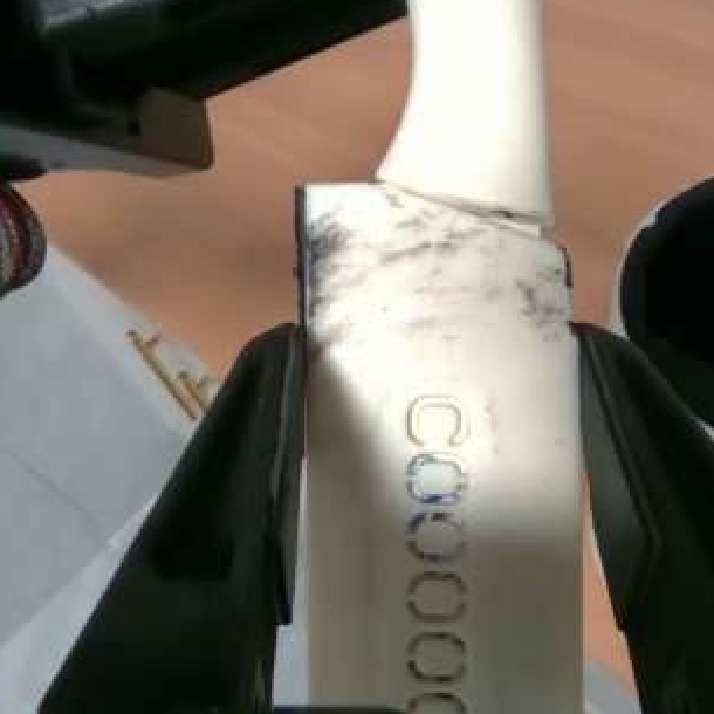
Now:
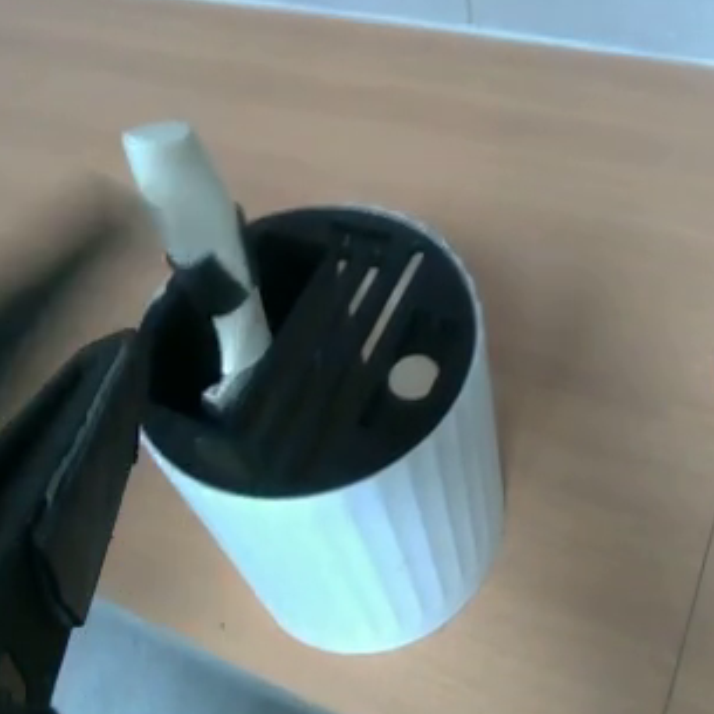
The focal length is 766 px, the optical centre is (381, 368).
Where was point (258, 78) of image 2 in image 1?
[618, 34]
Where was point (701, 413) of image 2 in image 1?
out of view
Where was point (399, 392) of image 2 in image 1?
out of view
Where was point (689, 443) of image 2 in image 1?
out of view
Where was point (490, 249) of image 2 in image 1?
out of view
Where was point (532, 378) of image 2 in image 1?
out of view
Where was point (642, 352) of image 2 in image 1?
out of view
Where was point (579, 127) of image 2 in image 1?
out of view
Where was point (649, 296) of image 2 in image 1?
out of view
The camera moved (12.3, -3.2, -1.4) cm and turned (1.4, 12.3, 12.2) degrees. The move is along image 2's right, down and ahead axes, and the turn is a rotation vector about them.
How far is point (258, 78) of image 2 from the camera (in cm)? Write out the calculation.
In image 1: (618, 34)
Lens distortion: small
Corrected for the turn = (618, 34) rotated by (-1.4, -12.3, -12.2) degrees = (377, 43)
Shift in x = 377 − 258 = 119 px
Pixels from centre = 377 − 381 = -4 px
Depth = (focal length × move right − pixels from centre × move ahead) / shift = (766 × 12.3 − (-4) × (-1.4)) / 119 = (9421.8 − 5.6) / 119 = 9416.2 / 119 = 79.1 cm
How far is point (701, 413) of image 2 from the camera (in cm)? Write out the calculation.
In image 1: out of view, so can't triangulate
Depth by eye ≈ 47.7 cm
